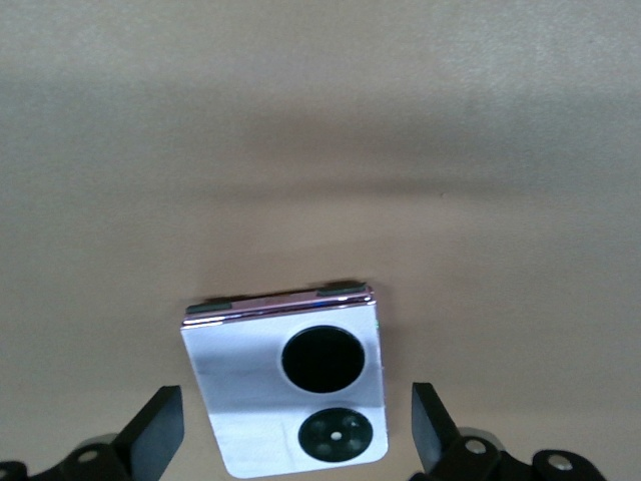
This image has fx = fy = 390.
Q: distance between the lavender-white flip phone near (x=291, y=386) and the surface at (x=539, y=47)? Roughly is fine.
15 centimeters

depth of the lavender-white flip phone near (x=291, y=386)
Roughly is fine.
16 centimeters

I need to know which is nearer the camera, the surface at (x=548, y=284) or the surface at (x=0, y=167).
the surface at (x=0, y=167)

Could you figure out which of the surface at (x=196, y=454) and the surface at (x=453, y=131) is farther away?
the surface at (x=196, y=454)

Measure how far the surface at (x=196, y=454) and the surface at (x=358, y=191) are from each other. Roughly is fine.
15 centimeters

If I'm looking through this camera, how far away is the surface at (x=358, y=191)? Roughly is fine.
14 centimeters

